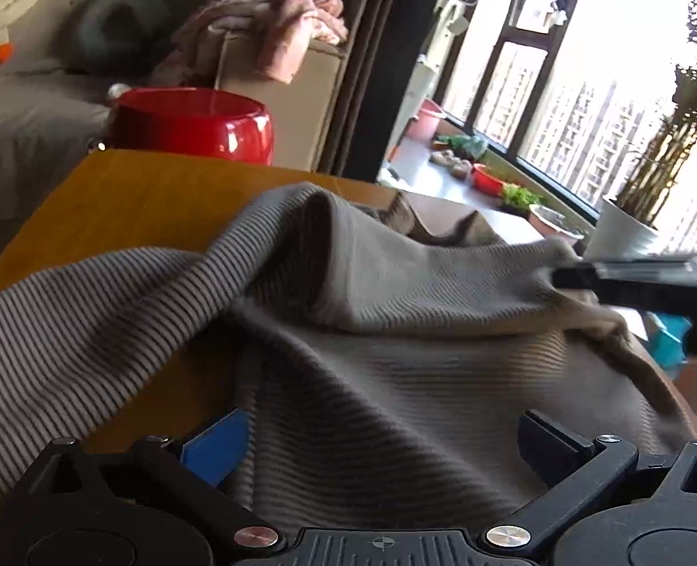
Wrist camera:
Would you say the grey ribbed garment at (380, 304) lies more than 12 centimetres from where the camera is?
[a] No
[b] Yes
b
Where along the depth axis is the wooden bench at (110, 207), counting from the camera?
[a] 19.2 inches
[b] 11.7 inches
b
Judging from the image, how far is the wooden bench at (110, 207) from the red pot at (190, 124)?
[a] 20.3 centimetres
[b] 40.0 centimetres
a
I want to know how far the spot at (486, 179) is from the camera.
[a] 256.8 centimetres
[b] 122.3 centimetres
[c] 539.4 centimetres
a
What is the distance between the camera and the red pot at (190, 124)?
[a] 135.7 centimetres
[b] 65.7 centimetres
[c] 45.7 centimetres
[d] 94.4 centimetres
c
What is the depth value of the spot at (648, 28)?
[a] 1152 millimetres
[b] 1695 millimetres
b
